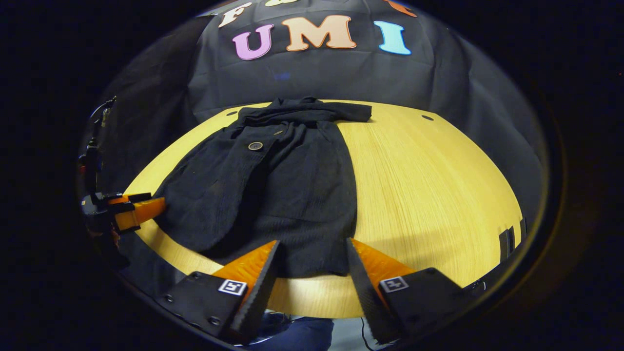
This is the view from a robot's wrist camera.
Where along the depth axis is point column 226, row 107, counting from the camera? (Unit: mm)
Around 826 mm.
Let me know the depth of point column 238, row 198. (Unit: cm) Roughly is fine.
Around 16 cm.
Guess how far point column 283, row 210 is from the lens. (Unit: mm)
Around 180 mm.
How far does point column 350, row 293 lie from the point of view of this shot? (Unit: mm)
Around 111 mm.
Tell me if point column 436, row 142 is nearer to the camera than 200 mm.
No.
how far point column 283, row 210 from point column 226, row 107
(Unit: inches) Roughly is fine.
Around 41 in.
